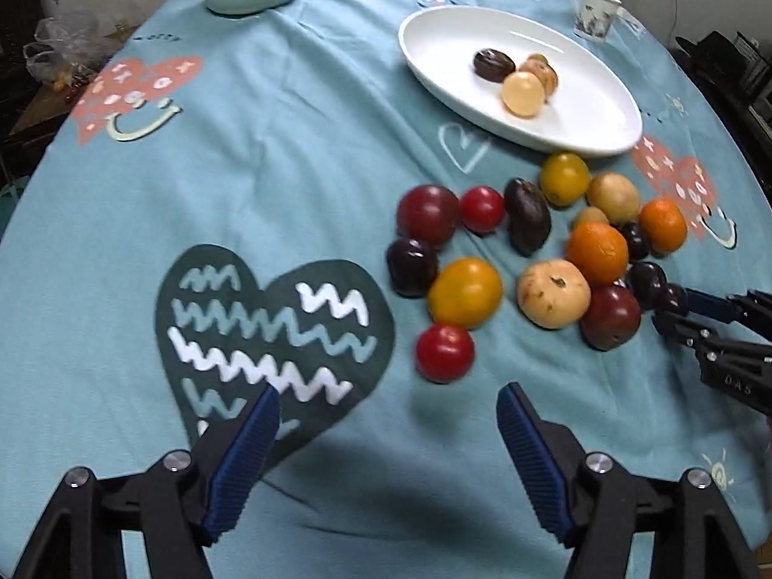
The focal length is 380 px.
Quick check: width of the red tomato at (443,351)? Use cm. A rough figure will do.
3cm
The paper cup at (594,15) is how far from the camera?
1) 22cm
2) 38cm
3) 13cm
2) 38cm
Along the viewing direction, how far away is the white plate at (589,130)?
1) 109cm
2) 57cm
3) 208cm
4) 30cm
4) 30cm
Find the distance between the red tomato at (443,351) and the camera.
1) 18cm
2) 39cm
1) 18cm
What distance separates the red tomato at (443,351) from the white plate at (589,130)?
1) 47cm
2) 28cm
2) 28cm
